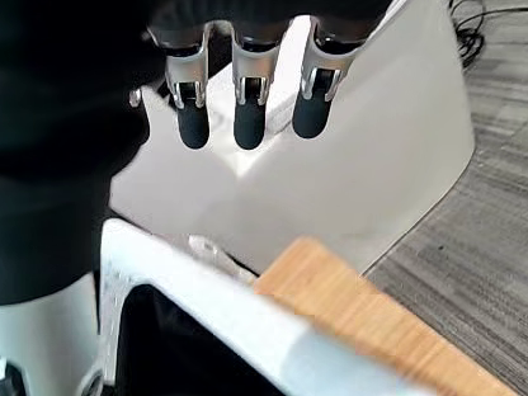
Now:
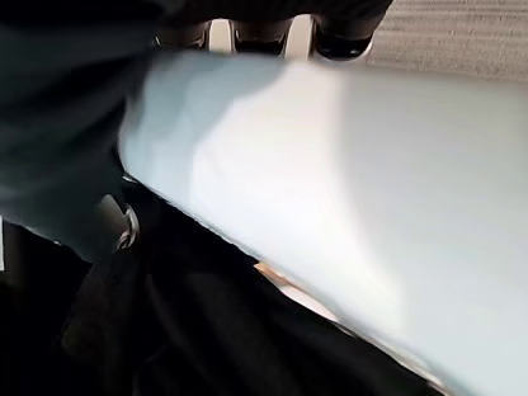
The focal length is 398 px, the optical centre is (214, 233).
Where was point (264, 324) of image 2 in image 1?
out of view
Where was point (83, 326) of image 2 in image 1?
out of view
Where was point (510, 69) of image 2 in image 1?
out of view
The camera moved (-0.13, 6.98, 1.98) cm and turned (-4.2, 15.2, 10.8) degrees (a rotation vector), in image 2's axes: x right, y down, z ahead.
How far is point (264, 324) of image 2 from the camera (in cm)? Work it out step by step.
Match in image 1: out of view, so can't triangulate
Estimated depth ≈ 11.3 cm
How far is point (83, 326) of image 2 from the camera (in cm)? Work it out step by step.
Match in image 1: out of view, so can't triangulate
Estimated depth ≈ 11.8 cm
